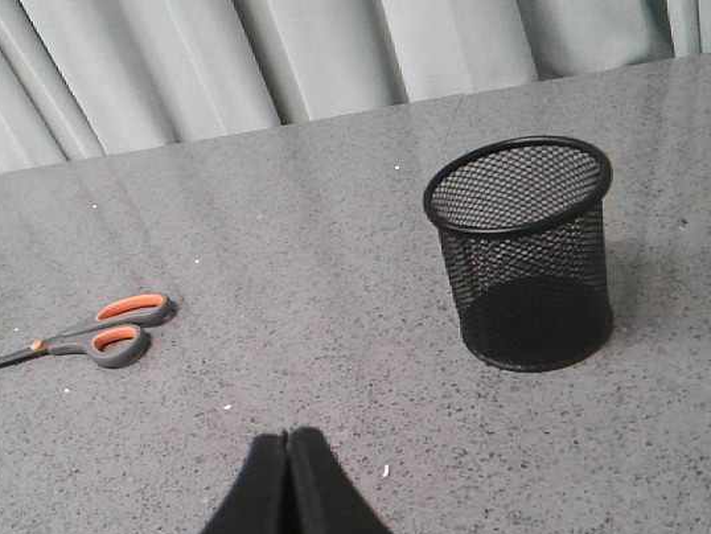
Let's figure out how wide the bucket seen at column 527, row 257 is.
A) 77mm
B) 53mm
A) 77mm
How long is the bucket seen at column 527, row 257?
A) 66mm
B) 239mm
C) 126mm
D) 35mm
C) 126mm
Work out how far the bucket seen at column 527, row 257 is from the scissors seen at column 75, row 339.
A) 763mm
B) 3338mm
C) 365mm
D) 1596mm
C) 365mm
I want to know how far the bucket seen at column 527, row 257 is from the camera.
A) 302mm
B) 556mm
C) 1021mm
A) 302mm
